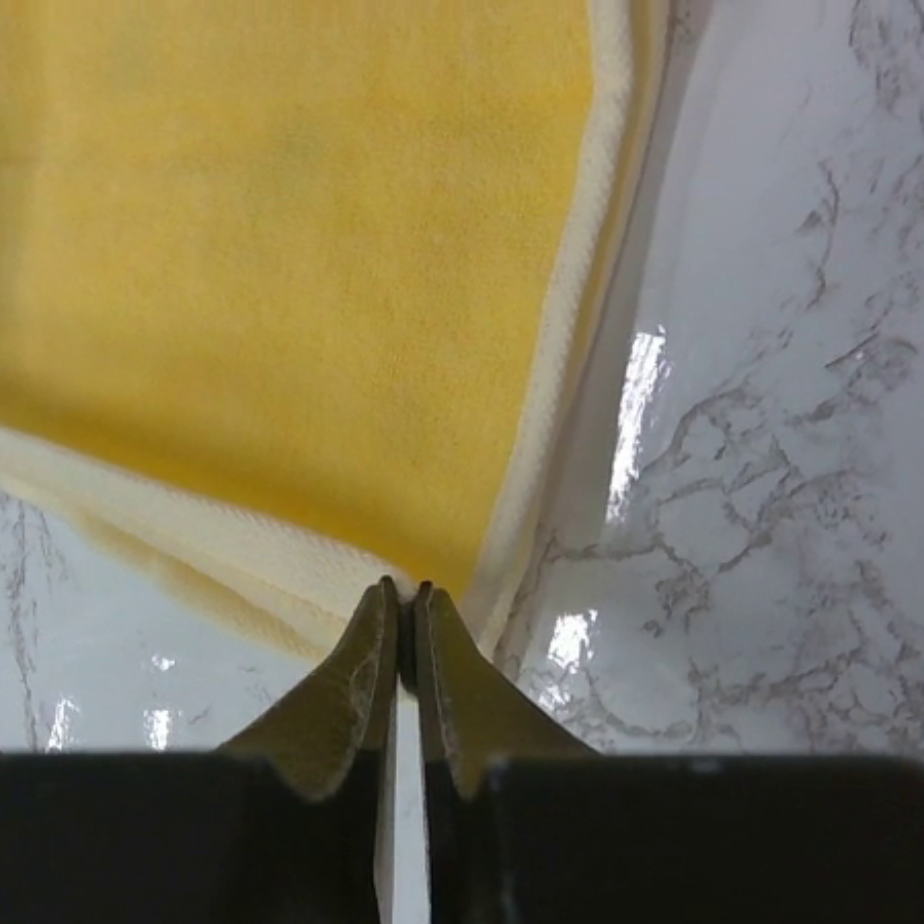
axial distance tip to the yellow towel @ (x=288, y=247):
9.7 centimeters
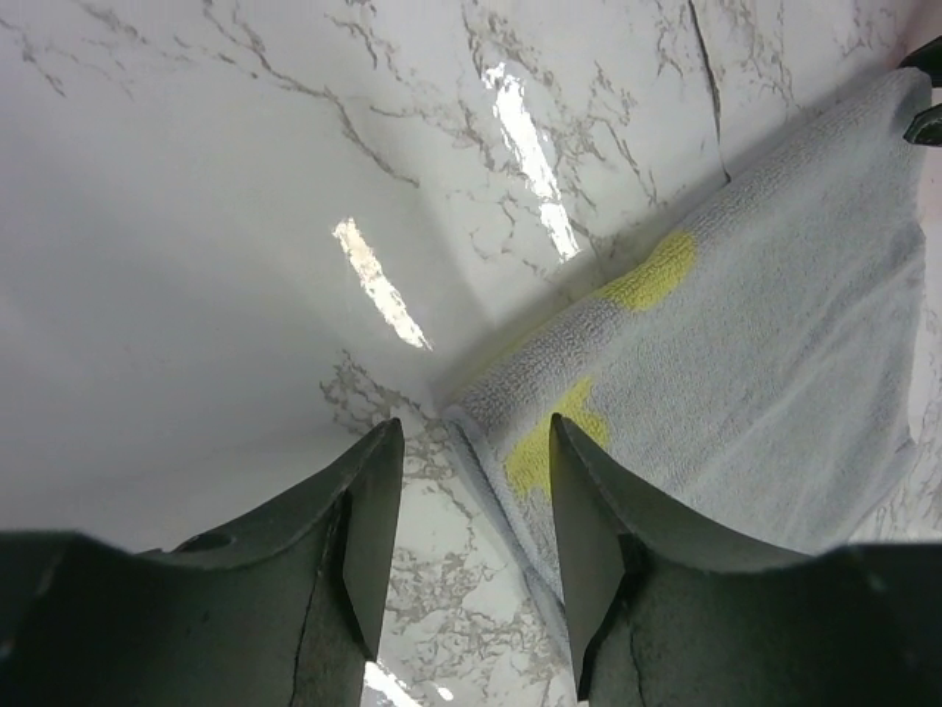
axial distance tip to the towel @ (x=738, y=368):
5.7 centimeters
